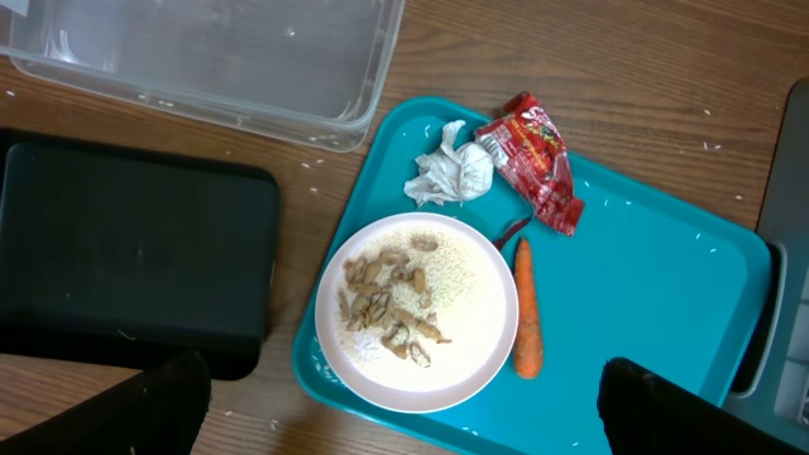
1. If the teal tray at [652, 285] were picked up and set down at the plate at [395, 398], which way would it have moved across the image: left or right?
Left
2. Judging by the image, which way, down or up, should the teal tray at [652, 285] go to reach the plate at [395, 398]?
Down
